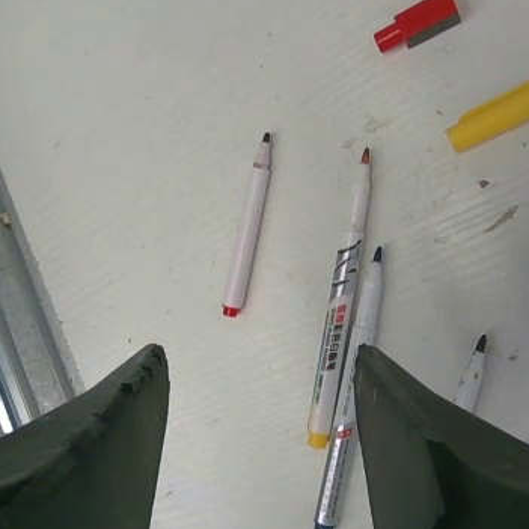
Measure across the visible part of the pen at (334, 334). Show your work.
Physical size: about 13.7 cm
Edges: (316, 448), (366, 147)
Size in pixels = sqrt((366 - 316)^2 + (448 - 147)^2) = 305 px
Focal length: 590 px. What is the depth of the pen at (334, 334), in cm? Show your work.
Depth = focal length * physical size / size in pixels = 590 * 13.7 / 305 = 26.5 cm
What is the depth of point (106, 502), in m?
0.091
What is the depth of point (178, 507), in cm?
30.7
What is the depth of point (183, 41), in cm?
29.0
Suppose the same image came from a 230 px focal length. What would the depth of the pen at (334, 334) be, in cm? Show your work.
Depth = focal length * physical size / size in pixels = 230 * 13.7 / 305 = 10.3 cm
